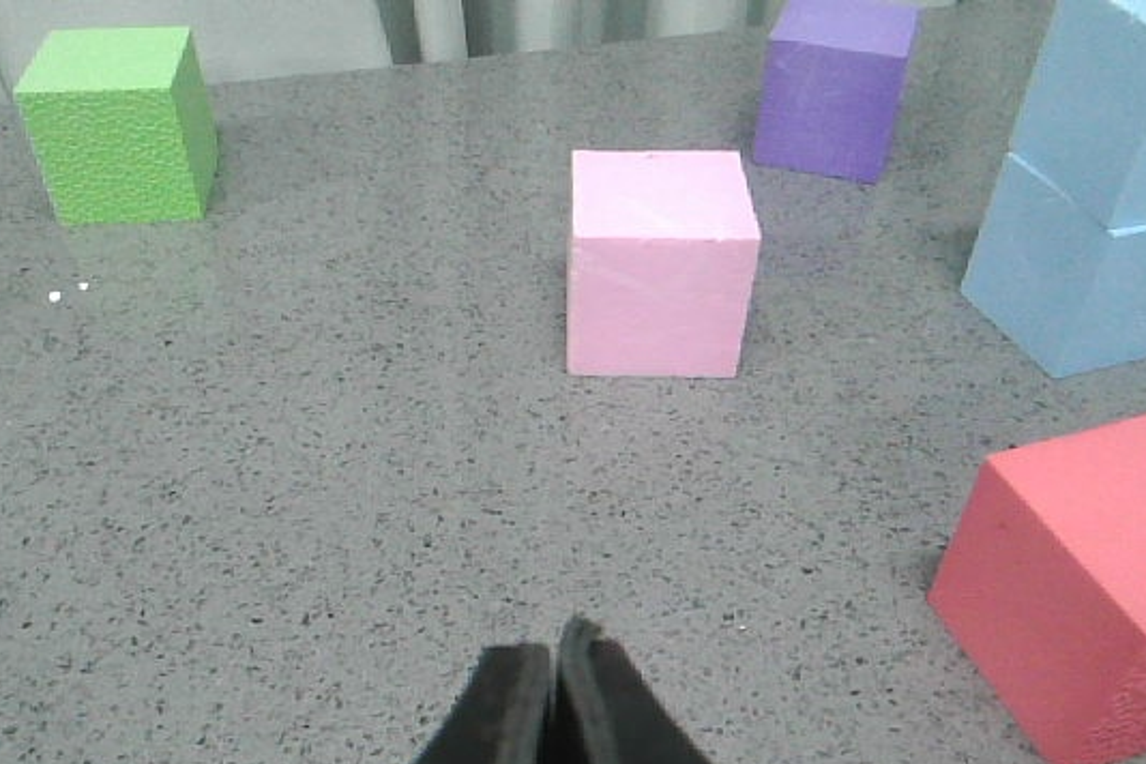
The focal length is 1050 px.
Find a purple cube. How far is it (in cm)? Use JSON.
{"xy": [838, 52], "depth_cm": 45.5}
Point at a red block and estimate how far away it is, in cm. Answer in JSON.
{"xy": [1086, 580], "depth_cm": 24.5}
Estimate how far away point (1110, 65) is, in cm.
33.4
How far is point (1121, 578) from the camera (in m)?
0.242
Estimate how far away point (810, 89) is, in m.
0.470
